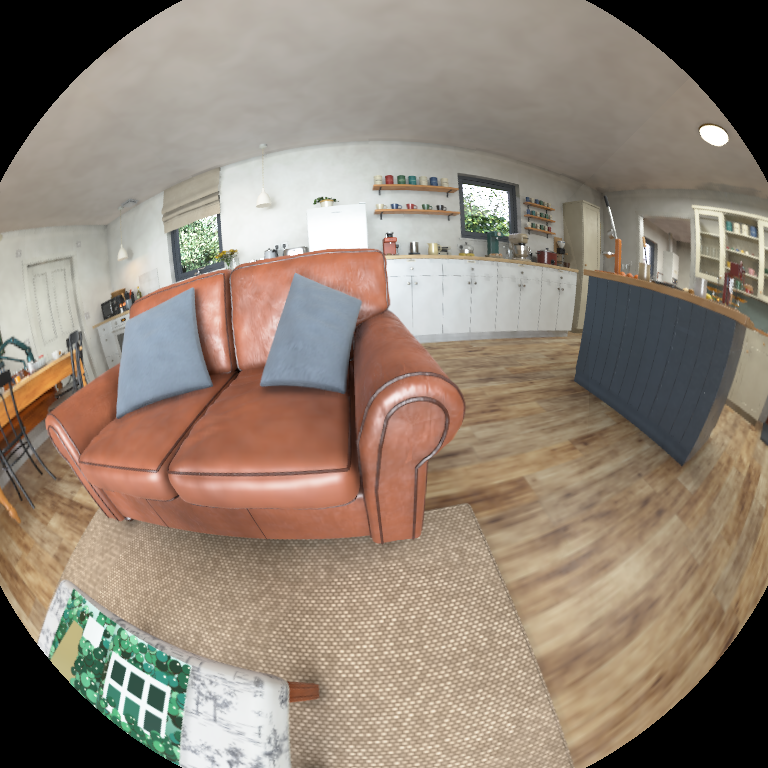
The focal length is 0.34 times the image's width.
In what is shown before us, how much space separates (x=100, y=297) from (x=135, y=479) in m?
4.00

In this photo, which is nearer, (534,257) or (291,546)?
(291,546)

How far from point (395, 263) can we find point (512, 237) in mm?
1621

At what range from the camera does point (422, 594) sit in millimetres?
577

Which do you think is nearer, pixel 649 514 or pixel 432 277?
pixel 649 514

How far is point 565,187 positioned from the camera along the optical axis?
7.854ft

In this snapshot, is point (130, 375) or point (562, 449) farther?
point (562, 449)

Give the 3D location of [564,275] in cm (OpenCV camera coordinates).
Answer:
(217.0, -130.5, 243.3)

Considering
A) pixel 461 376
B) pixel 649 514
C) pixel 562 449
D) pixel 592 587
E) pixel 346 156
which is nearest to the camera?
pixel 592 587

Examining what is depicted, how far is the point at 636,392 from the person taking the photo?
1.09m

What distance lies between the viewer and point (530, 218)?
2621 millimetres

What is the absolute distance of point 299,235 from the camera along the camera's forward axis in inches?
98.44

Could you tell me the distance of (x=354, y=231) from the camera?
6.867ft

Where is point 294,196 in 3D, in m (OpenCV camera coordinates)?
(-1.002, -2.100, 2.285)

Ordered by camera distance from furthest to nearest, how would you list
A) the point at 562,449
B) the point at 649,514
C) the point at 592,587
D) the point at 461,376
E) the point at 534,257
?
the point at 534,257 → the point at 461,376 → the point at 562,449 → the point at 649,514 → the point at 592,587

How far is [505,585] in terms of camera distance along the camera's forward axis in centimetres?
55.5

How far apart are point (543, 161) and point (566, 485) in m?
3.79

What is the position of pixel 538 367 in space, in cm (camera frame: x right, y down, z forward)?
(133.2, -14.2, 198.3)

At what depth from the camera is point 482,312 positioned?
8.359 feet

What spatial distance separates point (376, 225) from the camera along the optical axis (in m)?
2.56

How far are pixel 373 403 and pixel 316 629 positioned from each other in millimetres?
658

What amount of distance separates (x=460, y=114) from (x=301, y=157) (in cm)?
177.1

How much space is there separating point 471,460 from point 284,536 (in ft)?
2.72
